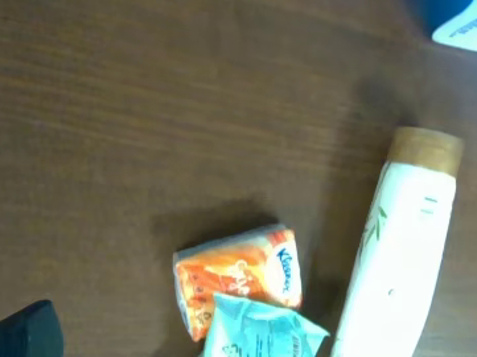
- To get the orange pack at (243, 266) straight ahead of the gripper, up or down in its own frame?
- It's down in the gripper's frame.
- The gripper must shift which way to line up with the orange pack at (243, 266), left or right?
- Hmm, left.
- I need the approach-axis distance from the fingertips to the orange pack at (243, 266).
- Still 0.134 meters.
